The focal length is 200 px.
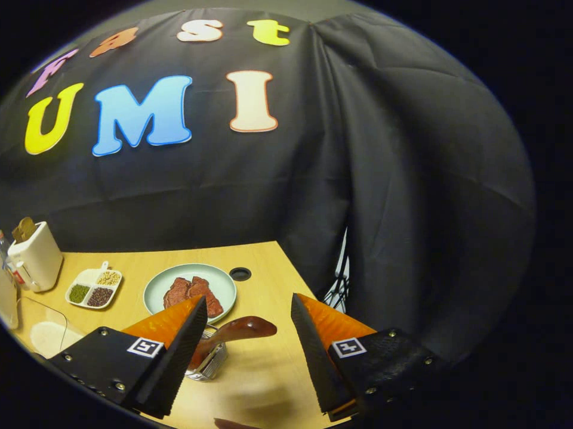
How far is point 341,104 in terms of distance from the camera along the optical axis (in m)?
0.55

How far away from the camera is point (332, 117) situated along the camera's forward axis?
23.36 inches

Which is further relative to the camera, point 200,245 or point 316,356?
point 200,245

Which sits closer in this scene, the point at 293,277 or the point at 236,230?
the point at 293,277

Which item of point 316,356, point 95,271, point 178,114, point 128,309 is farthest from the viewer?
point 178,114

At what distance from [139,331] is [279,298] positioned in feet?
1.06

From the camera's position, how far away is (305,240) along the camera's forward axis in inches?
26.79

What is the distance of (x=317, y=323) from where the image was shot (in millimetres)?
100

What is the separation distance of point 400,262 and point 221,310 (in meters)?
0.51

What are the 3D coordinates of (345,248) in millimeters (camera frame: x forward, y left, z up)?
(699, -227, -142)

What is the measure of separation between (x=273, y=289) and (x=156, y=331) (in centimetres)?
33.0

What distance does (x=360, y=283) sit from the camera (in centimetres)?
58.3

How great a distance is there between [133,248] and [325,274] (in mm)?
747

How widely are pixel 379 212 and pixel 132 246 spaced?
0.81 metres

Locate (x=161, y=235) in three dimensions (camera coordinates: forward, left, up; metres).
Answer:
(0.533, 0.408, -0.077)

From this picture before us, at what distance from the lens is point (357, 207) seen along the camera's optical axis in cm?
58.0

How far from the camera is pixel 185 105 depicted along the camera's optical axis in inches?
17.02

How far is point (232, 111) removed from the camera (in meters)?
0.50

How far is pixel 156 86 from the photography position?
1.169 ft

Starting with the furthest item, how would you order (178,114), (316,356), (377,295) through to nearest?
(377,295) → (178,114) → (316,356)

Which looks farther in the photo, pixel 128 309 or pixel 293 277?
pixel 293 277

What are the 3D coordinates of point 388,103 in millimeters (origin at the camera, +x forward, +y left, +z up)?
(435, -340, 382)

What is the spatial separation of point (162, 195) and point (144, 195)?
0.202 feet
